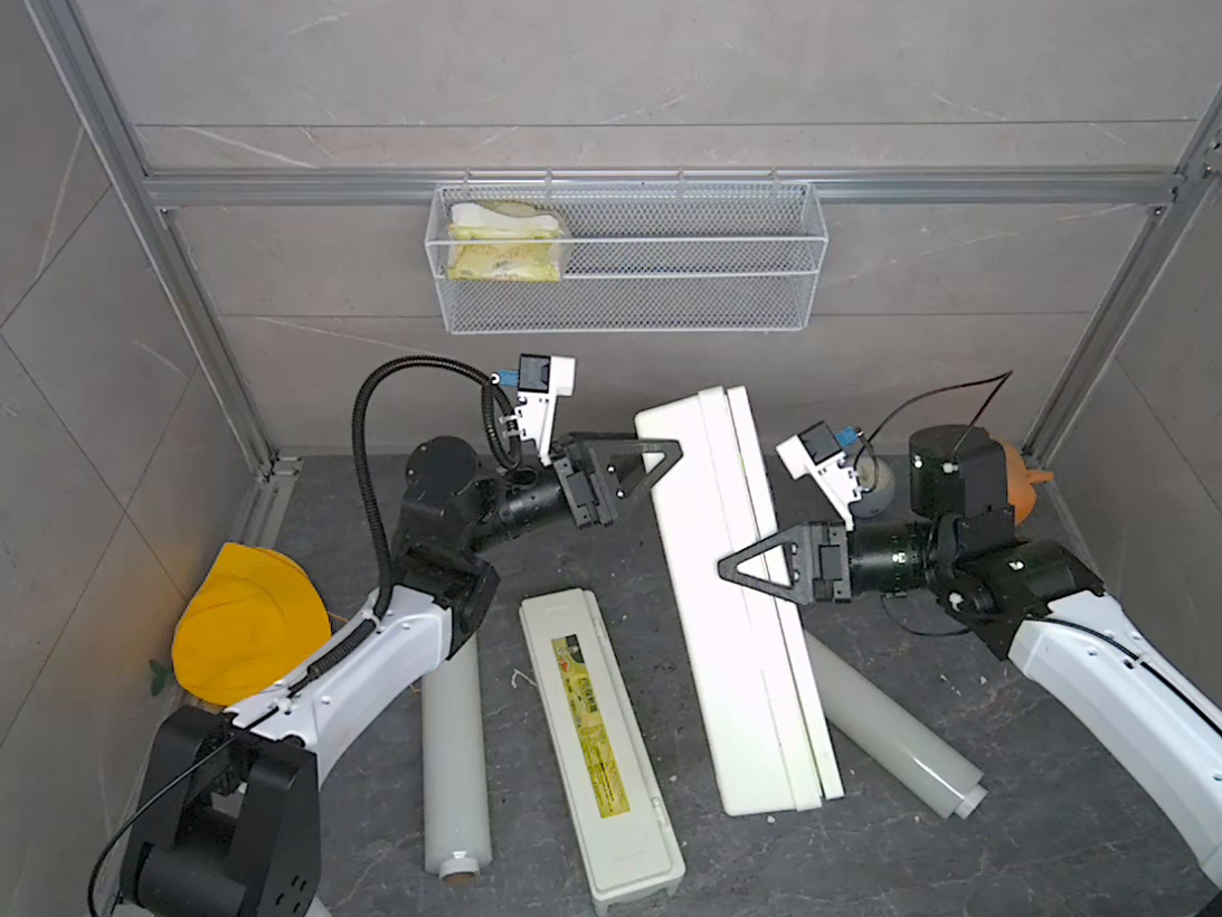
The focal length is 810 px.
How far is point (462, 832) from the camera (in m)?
0.822
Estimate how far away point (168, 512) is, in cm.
94.8
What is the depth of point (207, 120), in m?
0.892
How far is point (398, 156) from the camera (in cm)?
91.6
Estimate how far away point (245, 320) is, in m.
1.092
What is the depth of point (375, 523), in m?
0.636
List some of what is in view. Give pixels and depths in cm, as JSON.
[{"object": "yellow wipes packet", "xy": [489, 243], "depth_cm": 88.6}, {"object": "closed white wrap dispenser", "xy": [626, 839], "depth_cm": 79.2}]
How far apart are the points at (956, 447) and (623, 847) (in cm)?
48.1
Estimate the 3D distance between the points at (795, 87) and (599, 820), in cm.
77.6
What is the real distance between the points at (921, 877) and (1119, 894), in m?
0.199
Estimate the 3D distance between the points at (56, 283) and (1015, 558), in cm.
89.7
